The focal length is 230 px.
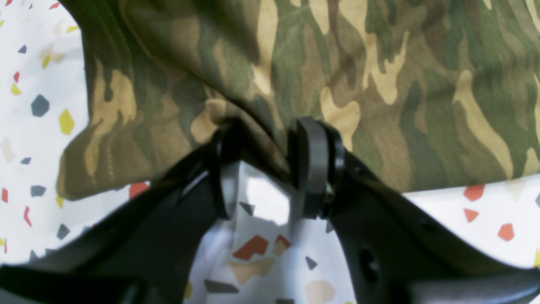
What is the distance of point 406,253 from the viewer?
0.057 meters

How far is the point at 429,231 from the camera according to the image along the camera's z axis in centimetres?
5.7

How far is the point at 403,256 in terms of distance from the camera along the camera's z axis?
0.058 metres

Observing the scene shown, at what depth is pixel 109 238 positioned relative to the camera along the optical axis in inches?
2.13

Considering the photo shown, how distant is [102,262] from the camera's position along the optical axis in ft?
0.159

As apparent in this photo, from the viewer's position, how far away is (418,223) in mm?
59

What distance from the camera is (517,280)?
1.63 inches

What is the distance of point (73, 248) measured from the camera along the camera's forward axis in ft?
0.168

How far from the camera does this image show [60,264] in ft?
0.154
